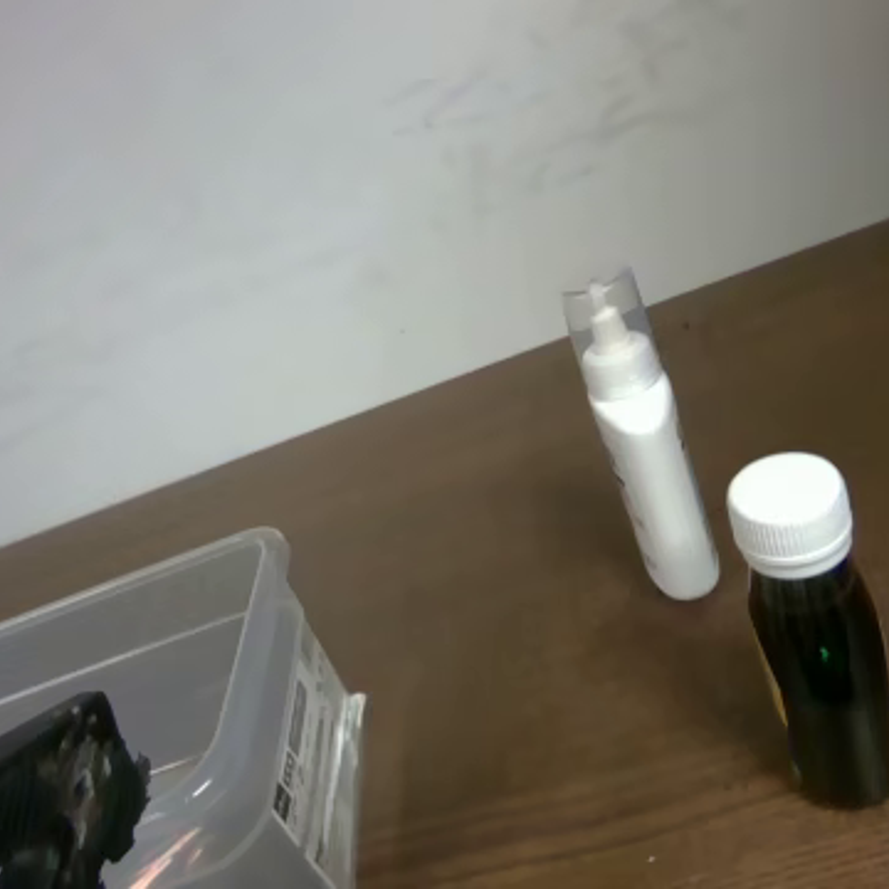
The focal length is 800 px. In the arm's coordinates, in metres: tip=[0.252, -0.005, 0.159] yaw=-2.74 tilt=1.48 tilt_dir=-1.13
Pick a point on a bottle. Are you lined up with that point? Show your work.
Bottle: pixel (811, 603)
Where the gripper would land if it went straight down: below the picture
Offset right in the picture ≈ 0.053 m
Offset up in the picture ≈ 0.092 m
Picture right, in the arm's axes = (cos(yaw), sin(yaw)) = (cos(-2.74), sin(-2.74)) = (-0.920, -0.391)
Picture up, in the arm's axes = (-sin(yaw), cos(yaw)) = (0.391, -0.920)
Move = offset right × picture right + offset up × picture up = 0.053 × (-0.920, -0.391) + 0.092 × (0.391, -0.920) = (-0.013, -0.105) m
Goal = tip + move = (0.252, -0.005) + (-0.013, -0.105) = (0.239, -0.110) m
Length of the move = √((-0.013)² + (-0.105)²) = 0.106 m
Lined up (within 0.02 m)? 0.106 ≥ 0.02, so no
